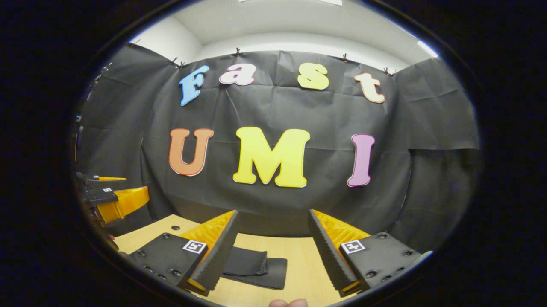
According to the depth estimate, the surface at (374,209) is 60.2 centimeters from the camera.
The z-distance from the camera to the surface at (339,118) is 66.5 centimeters.
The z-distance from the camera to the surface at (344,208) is 61.9 centimeters.
